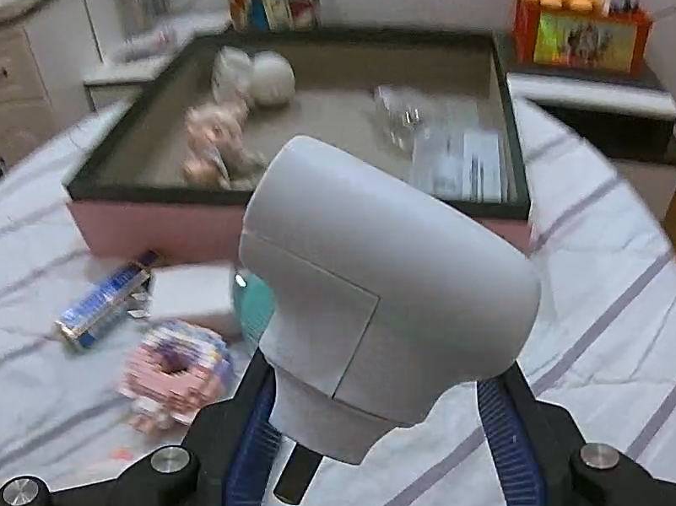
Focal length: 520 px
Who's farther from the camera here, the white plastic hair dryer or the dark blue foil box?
dark blue foil box
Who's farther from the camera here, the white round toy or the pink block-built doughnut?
white round toy
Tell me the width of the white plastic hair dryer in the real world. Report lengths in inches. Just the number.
1.9
